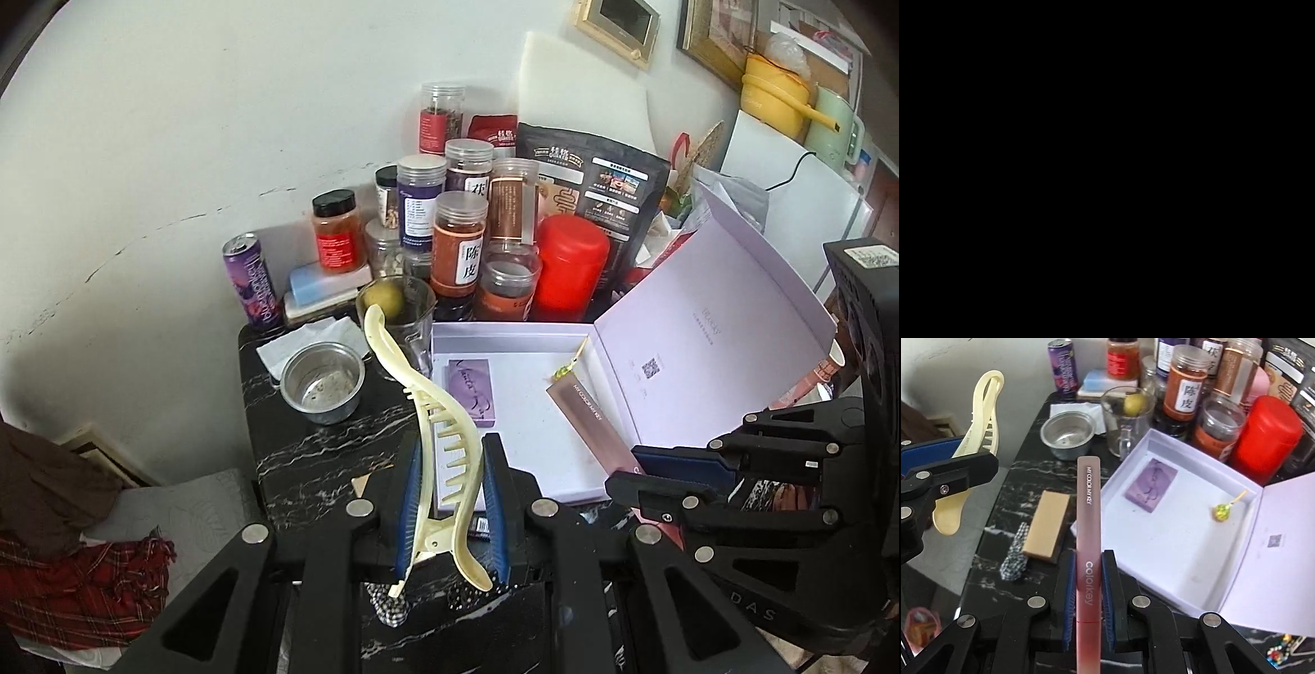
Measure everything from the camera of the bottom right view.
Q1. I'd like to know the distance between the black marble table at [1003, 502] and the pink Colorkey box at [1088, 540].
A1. 319 mm

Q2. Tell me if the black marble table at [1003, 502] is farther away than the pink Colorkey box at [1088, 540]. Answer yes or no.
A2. Yes

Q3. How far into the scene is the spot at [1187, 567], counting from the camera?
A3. 319 mm

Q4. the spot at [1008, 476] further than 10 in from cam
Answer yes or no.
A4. Yes

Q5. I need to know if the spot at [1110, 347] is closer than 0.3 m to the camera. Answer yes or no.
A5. No

